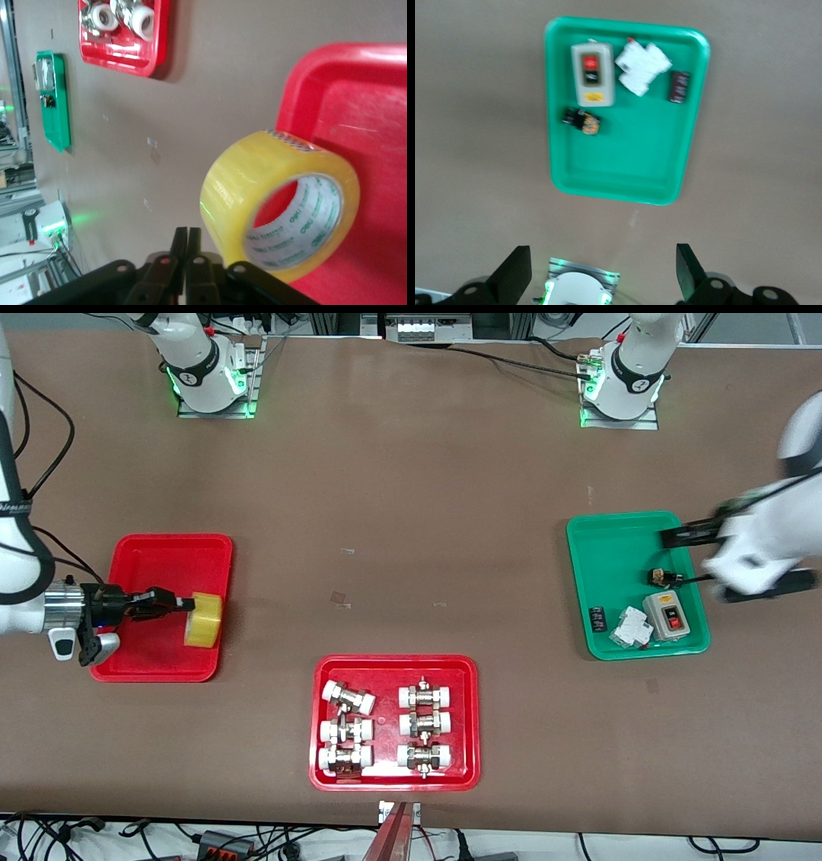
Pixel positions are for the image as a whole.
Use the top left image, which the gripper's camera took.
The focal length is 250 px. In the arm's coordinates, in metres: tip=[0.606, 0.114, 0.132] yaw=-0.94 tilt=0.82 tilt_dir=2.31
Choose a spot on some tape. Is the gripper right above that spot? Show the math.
Tape: pixel (255, 165)
Spot straight below the gripper: (212, 231)
Error right in the picture ≈ 0.024 m
Error up in the picture ≈ 0.050 m
Picture right, in the arm's axes = (cos(yaw), sin(yaw)) = (cos(-0.94), sin(-0.94)) = (0.590, -0.808)
Picture up, in the arm's axes = (-sin(yaw), cos(yaw)) = (0.808, 0.590)
Move = error right · picture right + error up · picture up = 0.024 · (0.590, -0.808) + 0.050 · (0.808, 0.590) = (0.055, 0.010) m
Target = tip + move = (0.606, 0.114) + (0.055, 0.010) = (0.661, 0.124) m
Length of the move = √(0.055² + 0.010²) = 0.056 m
Lined up (within 0.02 m)? 0.056 ≥ 0.02, so no
